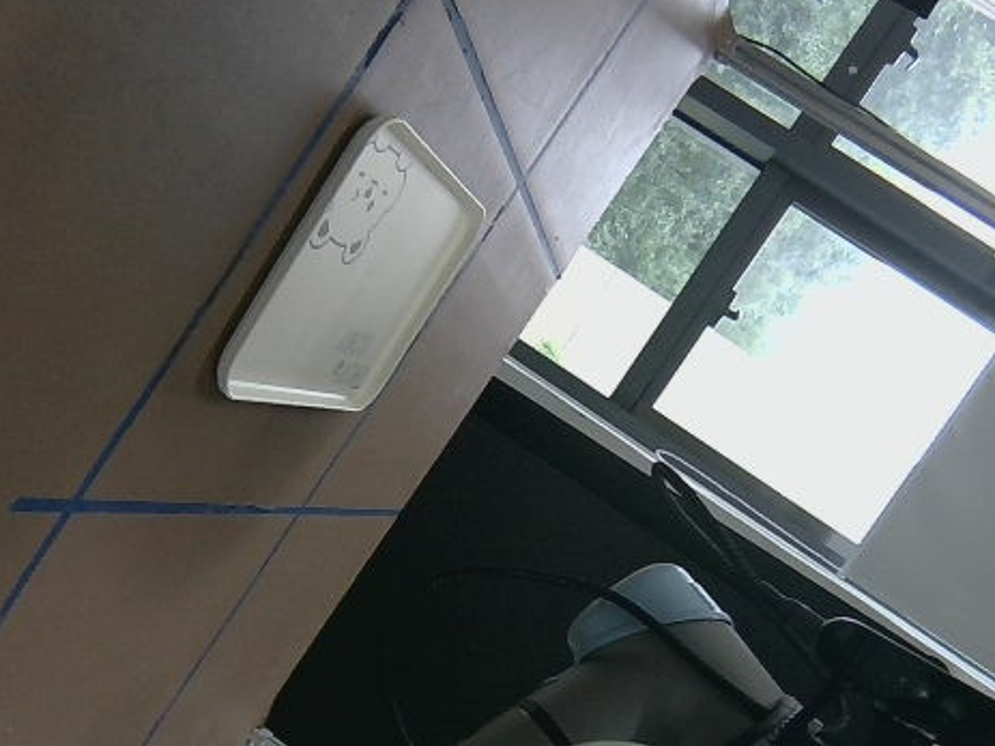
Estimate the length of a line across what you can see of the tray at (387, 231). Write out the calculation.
True span ≈ 22.3 cm
Edge pixels: (284, 402), (435, 154)
Apparent span = √((435 − 284)² + (402 − 154)²) = 290 px
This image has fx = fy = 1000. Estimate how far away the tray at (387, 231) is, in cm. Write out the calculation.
Distance from the camera = focal length × true span ÷ apparent span = 1000 × 22.3 ÷ 290 = 76.9 cm
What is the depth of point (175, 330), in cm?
59.6
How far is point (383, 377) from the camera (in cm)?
95.6
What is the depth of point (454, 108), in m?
0.752
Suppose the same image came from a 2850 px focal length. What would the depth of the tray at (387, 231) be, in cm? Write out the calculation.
Distance from the camera = focal length × true span ÷ apparent span = 2850 × 22.3 ÷ 290 = 219.2 cm
